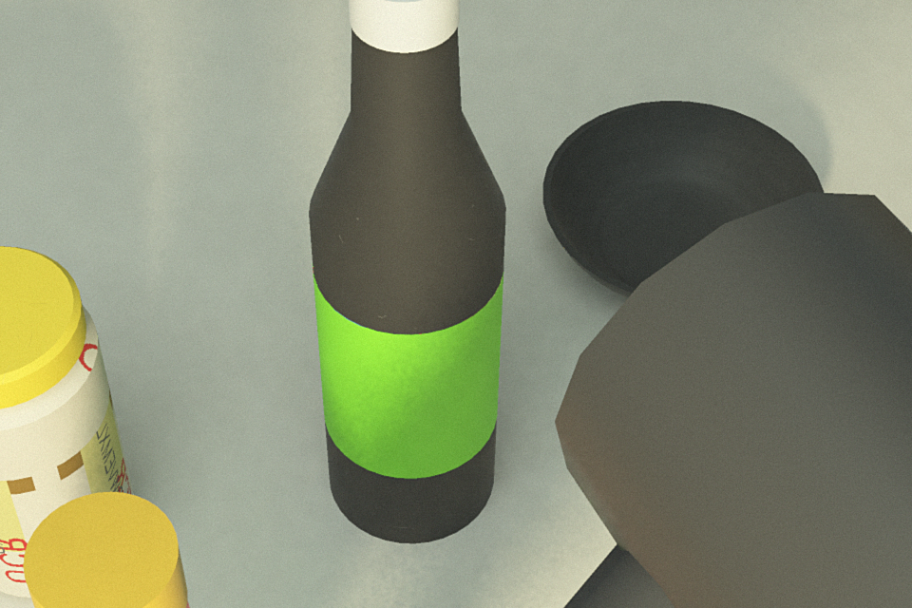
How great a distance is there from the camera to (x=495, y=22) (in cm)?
80.2

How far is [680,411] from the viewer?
26.6 cm

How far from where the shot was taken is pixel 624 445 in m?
0.275

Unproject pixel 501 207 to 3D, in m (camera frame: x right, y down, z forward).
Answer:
(0.014, -0.029, 0.527)

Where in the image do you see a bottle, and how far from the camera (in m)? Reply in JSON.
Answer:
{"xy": [408, 283], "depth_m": 0.513}

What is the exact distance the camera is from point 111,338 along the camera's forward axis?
26.66 inches

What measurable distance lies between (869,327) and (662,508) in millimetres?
42

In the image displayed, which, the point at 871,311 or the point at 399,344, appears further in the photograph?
the point at 399,344

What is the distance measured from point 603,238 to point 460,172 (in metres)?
0.214

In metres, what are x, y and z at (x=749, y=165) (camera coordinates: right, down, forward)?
(0.120, -0.057, 0.719)

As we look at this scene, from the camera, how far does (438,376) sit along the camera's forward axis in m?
0.548

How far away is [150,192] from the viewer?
0.729 metres

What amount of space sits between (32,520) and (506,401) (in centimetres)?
18.6

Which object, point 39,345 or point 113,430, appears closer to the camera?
point 39,345

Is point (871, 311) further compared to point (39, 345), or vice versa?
point (39, 345)

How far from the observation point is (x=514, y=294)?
69.4cm

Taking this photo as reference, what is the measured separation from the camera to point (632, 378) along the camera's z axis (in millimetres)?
274

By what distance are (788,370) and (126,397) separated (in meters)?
0.436
